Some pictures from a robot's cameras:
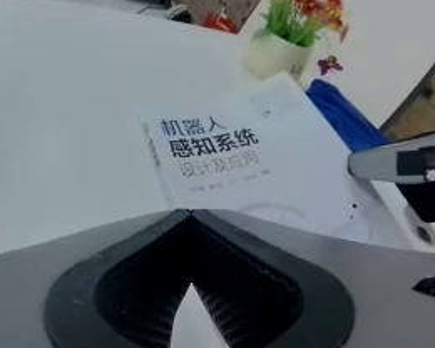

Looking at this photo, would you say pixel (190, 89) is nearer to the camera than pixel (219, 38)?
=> Yes.
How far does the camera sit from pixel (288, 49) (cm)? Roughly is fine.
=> 37cm.
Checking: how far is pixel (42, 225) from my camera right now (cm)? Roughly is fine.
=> 16cm.
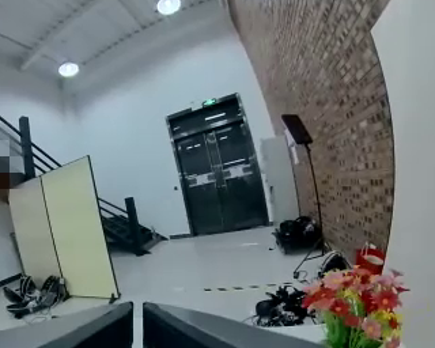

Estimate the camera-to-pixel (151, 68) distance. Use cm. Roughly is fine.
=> 548cm.
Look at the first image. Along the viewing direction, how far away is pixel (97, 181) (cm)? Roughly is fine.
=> 20cm.
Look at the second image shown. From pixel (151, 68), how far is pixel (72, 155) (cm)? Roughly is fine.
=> 352cm.
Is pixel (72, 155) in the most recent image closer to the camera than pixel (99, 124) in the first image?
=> No.
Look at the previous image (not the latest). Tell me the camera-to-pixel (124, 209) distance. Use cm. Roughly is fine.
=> 20cm.
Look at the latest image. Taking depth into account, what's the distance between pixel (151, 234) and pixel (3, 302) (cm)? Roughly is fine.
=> 378cm.
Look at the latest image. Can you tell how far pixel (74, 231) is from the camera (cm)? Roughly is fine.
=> 202cm.
